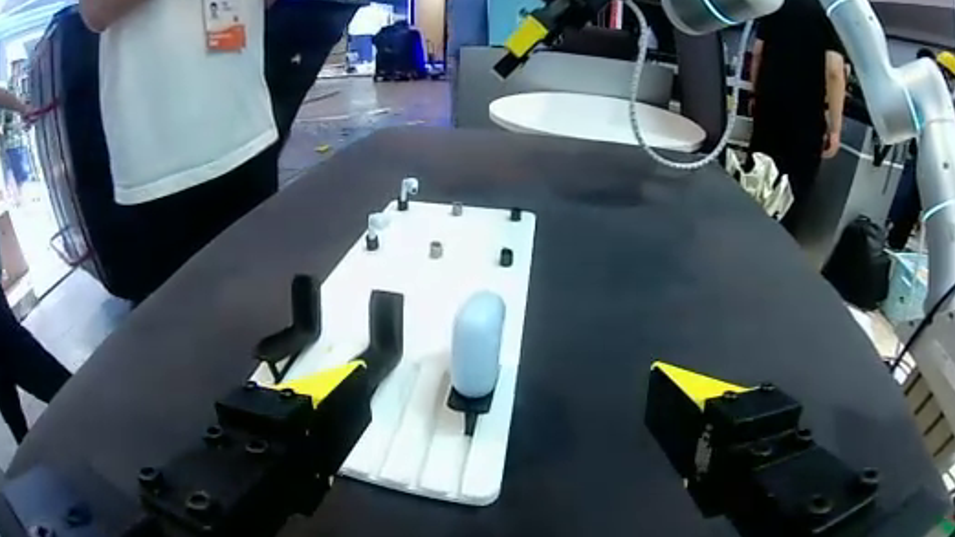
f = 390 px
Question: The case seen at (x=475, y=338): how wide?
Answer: 2.3 cm

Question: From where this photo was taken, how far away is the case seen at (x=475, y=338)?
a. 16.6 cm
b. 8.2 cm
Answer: a.

